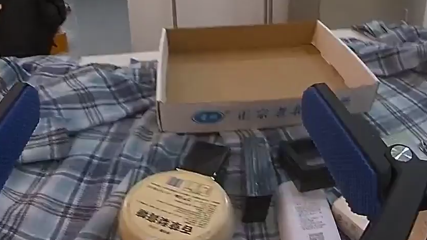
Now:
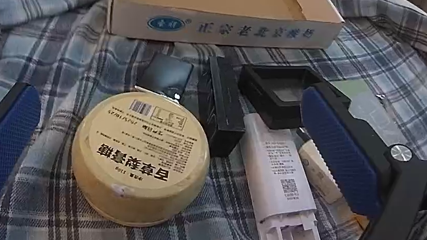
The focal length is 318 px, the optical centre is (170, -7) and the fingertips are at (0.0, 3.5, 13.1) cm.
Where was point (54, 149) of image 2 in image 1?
[109, 221]
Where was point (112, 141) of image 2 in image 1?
[148, 207]
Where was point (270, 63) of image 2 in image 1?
[305, 136]
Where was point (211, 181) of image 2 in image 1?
out of view
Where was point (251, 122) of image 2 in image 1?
[285, 190]
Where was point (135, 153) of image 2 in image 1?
[166, 215]
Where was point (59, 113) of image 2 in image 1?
[114, 194]
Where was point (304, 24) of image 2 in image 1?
[338, 94]
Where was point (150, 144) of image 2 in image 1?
[179, 208]
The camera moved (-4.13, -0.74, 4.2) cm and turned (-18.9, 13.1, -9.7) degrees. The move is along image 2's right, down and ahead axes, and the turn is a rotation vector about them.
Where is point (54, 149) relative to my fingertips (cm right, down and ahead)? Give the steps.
Same point in image 1: (109, 221)
Lens distortion: too large to triangulate
Estimated depth ≈ 16.3 cm
Right of the camera ≈ -6.9 cm
Down from the camera ≈ 9.3 cm
Offset = (right, down, depth) − fingertips = (-6.9, 9.3, 16.3) − (0.0, 3.5, 13.1) = (-6.9, 5.8, 3.2) cm
Between the fingers? no
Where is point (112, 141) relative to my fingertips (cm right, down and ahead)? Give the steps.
Same point in image 1: (148, 207)
Lens distortion: too large to triangulate
Estimated depth ≈ 14.0 cm
Right of the camera ≈ -2.8 cm
Down from the camera ≈ 7.2 cm
Offset = (right, down, depth) − fingertips = (-2.8, 7.2, 14.0) − (0.0, 3.5, 13.1) = (-2.8, 3.7, 0.9) cm
Between the fingers? no
